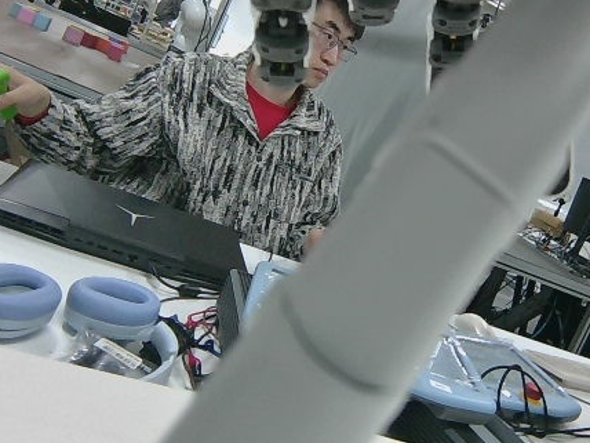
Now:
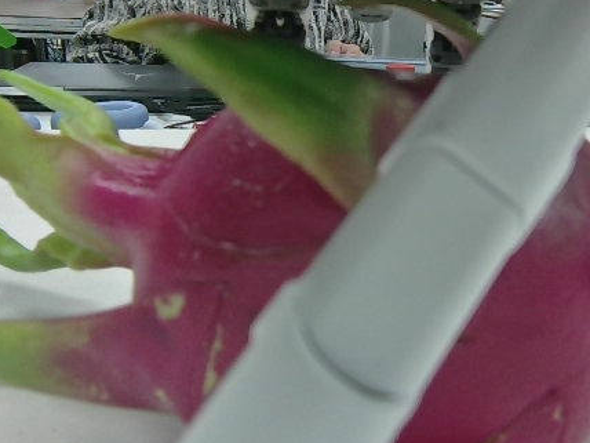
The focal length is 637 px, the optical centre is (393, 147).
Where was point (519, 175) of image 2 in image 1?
moved
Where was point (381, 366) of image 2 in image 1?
moved
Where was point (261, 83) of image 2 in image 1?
out of view
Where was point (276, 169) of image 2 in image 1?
out of view
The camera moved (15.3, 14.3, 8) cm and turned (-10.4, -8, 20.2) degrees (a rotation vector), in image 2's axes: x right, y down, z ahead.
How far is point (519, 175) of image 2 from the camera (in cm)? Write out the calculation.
In image 1: it moved, so can't triangulate
Depth ≈ 6.7 cm
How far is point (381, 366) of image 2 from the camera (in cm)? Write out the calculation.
In image 1: it moved, so can't triangulate
Depth ≈ 6.6 cm
